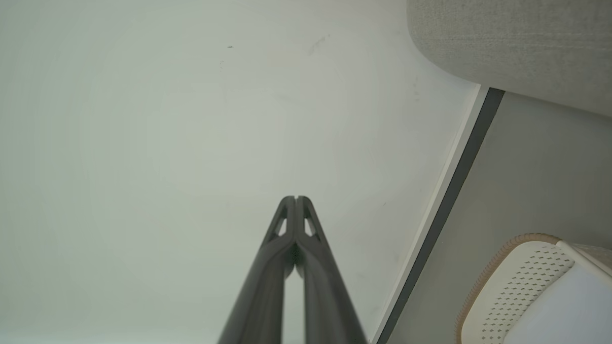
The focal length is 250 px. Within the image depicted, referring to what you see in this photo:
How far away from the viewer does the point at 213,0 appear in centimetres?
43.9

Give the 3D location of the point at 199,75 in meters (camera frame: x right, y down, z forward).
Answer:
(-0.211, -0.191, 0.489)

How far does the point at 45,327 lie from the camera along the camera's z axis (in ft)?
2.477

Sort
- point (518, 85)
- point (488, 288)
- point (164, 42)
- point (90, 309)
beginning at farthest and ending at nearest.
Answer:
point (90, 309)
point (164, 42)
point (488, 288)
point (518, 85)

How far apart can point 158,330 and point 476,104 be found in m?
1.189

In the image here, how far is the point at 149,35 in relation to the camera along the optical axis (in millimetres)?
450

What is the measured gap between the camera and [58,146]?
512mm

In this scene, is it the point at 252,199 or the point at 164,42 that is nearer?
the point at 164,42

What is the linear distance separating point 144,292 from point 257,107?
69.1 cm

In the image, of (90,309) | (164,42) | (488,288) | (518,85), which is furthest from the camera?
(90,309)

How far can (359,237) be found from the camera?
0.711 m

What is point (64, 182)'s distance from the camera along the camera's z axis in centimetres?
54.8

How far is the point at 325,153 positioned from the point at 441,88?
0.287 metres

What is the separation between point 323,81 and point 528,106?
42.1 cm

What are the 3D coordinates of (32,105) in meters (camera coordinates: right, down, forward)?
(-0.563, -0.140, 0.469)

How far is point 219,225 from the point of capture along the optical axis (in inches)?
25.53

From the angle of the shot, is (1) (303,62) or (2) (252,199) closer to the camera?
(1) (303,62)

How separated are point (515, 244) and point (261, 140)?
1.597ft

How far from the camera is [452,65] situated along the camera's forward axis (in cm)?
31.6

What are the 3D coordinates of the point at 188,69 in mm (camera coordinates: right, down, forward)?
(-230, -200, 482)

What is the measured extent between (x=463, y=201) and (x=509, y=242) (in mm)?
336

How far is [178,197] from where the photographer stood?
0.601 metres

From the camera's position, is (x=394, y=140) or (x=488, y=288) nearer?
(x=488, y=288)
